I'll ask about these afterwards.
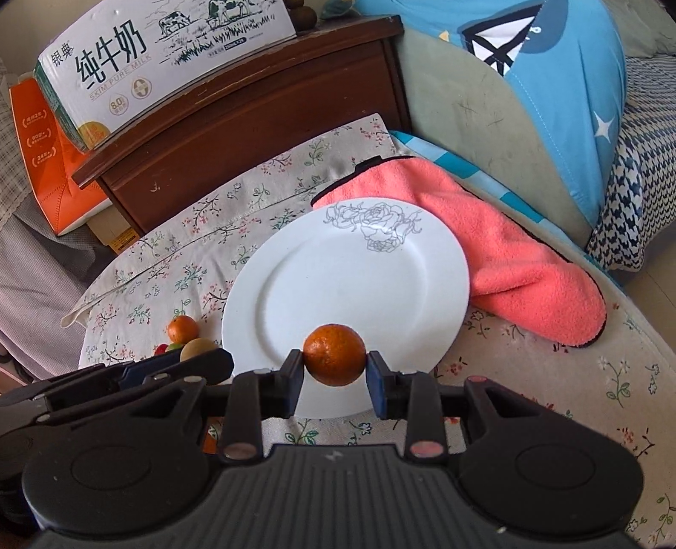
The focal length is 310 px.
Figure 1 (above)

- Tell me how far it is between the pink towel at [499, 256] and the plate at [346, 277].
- 12.5 centimeters
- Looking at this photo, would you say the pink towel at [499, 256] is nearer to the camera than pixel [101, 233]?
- Yes
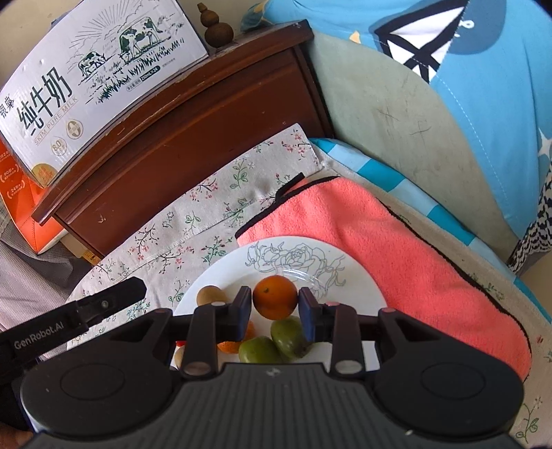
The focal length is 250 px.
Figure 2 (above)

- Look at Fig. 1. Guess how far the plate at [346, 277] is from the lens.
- 26.3 centimeters
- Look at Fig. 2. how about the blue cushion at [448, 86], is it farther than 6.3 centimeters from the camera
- Yes
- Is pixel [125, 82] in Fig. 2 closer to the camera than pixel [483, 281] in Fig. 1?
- No
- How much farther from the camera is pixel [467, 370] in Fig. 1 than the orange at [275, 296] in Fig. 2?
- 6.0 centimeters
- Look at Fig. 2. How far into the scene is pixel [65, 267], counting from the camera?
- 47.7 centimeters
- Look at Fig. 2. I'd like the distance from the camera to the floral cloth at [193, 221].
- 34.0 centimeters
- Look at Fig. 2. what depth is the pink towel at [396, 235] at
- 18.6 centimeters
